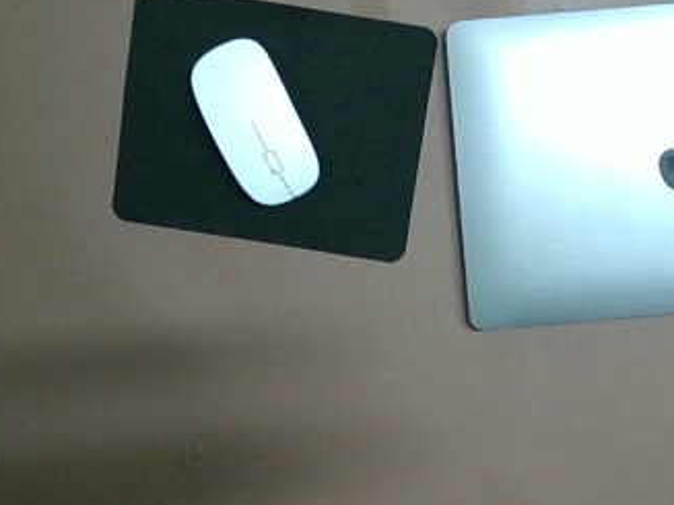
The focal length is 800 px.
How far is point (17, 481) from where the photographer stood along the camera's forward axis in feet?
2.00

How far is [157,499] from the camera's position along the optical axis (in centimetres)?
59.9

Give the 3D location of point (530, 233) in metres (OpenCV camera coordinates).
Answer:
(0.134, -0.013, 0.542)

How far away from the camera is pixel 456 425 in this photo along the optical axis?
56.6 centimetres

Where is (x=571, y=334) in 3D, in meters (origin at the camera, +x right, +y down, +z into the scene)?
(0.167, 0.059, 0.550)

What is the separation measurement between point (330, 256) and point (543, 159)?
0.16 meters

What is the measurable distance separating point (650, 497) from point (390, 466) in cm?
19.2

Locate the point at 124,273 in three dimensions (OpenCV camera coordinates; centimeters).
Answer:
(-14.7, 1.5, 58.5)

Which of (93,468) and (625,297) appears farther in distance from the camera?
(93,468)

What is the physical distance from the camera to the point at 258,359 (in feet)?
1.90

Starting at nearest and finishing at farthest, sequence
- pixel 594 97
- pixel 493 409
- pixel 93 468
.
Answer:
pixel 594 97
pixel 493 409
pixel 93 468

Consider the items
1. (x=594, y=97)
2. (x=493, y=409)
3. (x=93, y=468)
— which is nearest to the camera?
(x=594, y=97)

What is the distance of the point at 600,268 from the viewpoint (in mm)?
538

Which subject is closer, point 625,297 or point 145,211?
point 625,297

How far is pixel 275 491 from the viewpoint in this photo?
58.8 cm

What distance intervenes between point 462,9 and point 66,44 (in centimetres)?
27.0

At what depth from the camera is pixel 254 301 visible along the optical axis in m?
0.57

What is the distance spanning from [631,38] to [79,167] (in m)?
0.39

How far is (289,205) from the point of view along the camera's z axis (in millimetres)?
565

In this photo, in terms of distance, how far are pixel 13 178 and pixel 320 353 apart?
0.24 meters

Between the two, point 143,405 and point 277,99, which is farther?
point 143,405

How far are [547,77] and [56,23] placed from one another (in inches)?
13.18

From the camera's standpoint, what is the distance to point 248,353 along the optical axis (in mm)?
580
